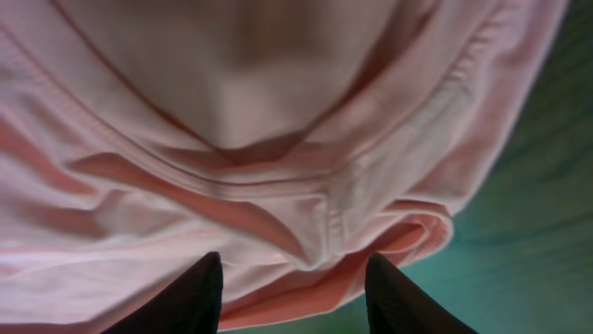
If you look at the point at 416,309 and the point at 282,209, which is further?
the point at 282,209

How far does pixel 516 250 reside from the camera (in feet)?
0.514

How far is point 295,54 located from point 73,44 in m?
0.063

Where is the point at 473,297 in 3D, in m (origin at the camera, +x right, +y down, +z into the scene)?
(0.110, 0.081, 0.183)

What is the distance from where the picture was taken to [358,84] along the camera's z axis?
3.74 inches

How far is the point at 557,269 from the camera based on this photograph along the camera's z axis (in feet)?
0.561

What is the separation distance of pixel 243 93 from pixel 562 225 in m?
0.166

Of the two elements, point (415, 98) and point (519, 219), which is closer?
point (415, 98)

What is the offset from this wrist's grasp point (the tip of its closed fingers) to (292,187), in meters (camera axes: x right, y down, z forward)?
(0.000, -0.027, 0.014)

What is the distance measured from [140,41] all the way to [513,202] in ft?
0.525

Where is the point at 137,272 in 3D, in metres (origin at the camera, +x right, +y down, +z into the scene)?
(-0.075, 0.051, 0.143)

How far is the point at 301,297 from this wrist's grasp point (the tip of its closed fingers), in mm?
67

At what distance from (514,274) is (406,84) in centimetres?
14.8

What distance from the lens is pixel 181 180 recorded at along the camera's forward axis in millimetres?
108

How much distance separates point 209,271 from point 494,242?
0.144m

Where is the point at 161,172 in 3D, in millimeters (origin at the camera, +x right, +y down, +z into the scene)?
(-47, 2, 106)

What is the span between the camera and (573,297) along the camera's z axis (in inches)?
7.58

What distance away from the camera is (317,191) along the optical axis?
109mm

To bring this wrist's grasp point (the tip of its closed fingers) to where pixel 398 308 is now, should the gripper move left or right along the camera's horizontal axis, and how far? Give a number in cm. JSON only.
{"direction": "right", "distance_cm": 2.4}

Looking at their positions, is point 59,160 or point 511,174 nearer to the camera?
point 59,160

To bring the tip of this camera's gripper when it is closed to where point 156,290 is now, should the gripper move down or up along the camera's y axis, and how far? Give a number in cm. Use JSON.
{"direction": "down", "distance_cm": 2.9}

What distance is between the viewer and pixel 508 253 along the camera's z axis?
0.518 ft

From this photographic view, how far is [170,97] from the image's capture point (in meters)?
0.096

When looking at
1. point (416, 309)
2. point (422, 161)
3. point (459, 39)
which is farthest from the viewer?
point (422, 161)

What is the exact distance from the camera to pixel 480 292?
7.09 inches

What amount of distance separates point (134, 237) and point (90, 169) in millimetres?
32

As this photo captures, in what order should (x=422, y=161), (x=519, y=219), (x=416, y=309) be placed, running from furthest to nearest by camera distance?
(x=519, y=219), (x=422, y=161), (x=416, y=309)
